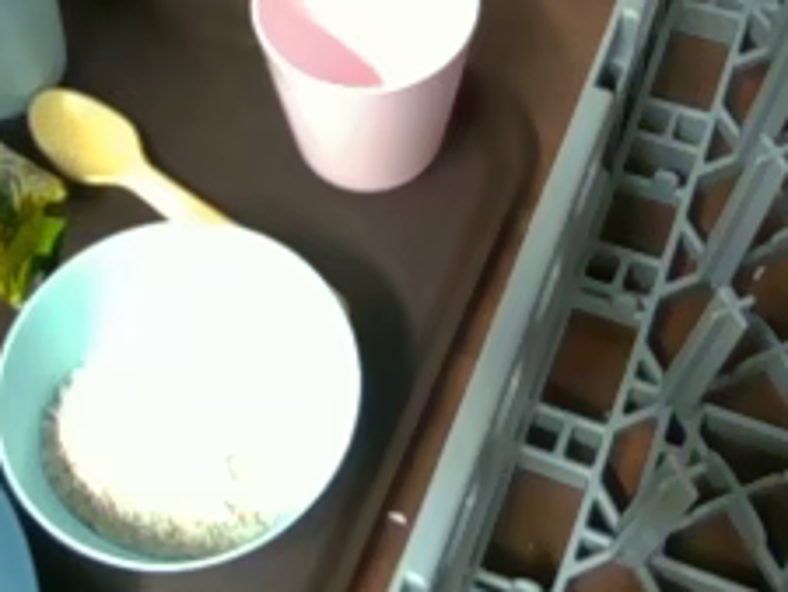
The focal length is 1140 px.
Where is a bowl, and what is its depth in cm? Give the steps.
Pixel: (201, 317)
Endpoints: (176, 225), (176, 569)
Size in pixels = 569 − 225 = 344 px
Real size ≈ 11.6 cm
Distance = focal length × real size / size in pixels = 1140 × 11.6 / 344 = 38.4 cm
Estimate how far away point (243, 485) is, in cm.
39.1
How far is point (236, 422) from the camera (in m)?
0.399
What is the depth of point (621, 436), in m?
0.385
